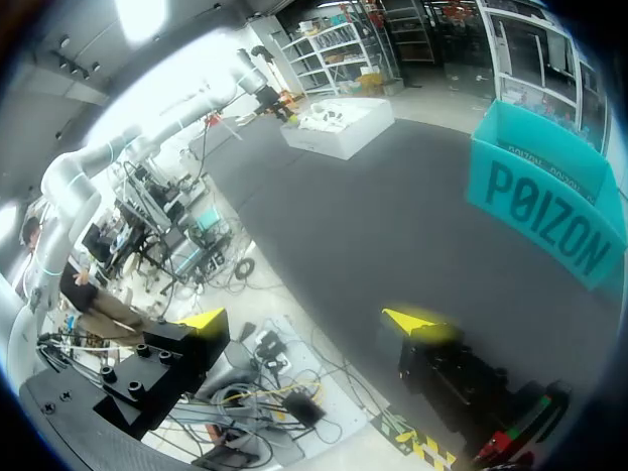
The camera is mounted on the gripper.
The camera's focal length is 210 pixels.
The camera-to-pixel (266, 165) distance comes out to 0.861 m.
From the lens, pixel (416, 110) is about 2.218 m away.
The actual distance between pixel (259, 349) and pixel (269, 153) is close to 1.009 m.
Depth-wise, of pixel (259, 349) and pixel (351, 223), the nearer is pixel (351, 223).
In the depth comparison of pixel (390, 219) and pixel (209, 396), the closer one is pixel (390, 219).
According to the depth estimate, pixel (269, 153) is 0.935 m from the camera.
